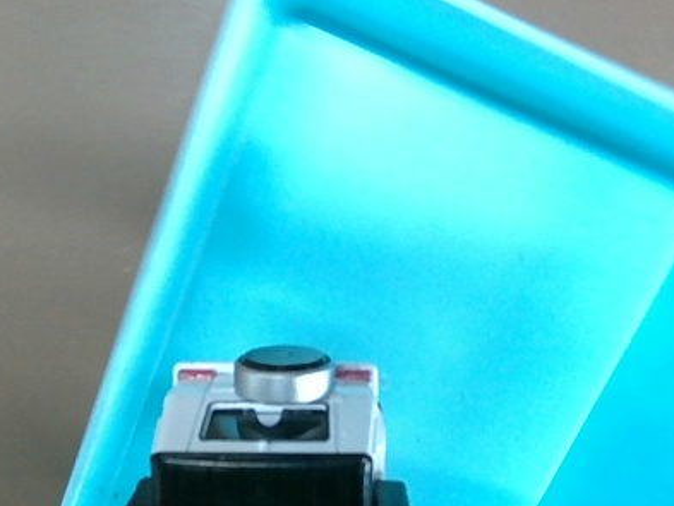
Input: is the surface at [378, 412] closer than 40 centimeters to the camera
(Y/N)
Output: Y
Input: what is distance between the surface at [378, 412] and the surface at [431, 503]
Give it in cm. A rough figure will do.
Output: 21 centimeters
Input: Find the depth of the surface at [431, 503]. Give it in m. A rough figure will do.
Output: 0.35 meters
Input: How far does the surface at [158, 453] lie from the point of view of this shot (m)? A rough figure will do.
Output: 0.13 meters
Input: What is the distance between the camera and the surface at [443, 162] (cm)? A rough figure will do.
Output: 31 centimeters
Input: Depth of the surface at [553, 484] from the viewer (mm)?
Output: 350 millimeters
